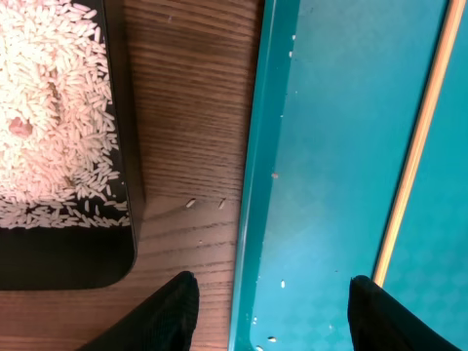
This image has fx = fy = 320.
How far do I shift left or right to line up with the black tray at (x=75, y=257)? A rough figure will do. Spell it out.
Eleven centimetres to the left

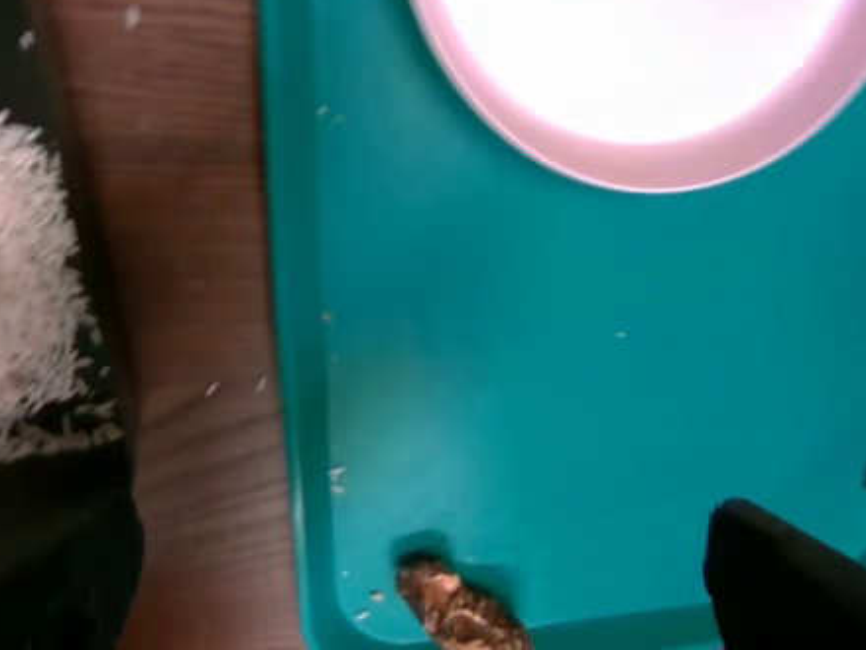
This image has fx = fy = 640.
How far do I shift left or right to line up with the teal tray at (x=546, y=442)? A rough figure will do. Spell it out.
Five centimetres to the right

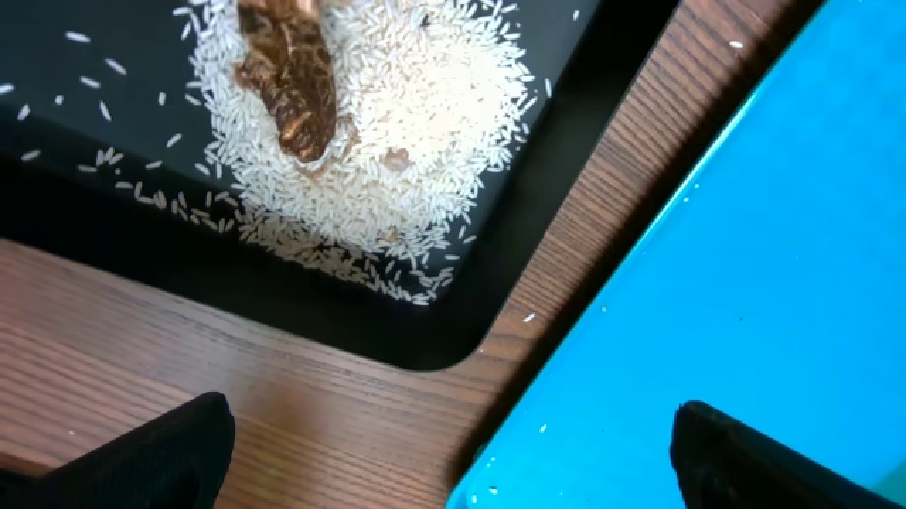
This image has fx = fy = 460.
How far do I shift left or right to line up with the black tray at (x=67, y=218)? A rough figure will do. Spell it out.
Fourteen centimetres to the left

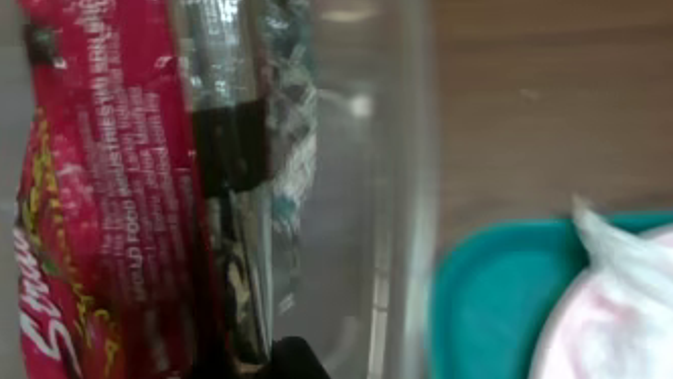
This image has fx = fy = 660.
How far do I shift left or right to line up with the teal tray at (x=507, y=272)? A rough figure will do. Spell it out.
Twelve centimetres to the right

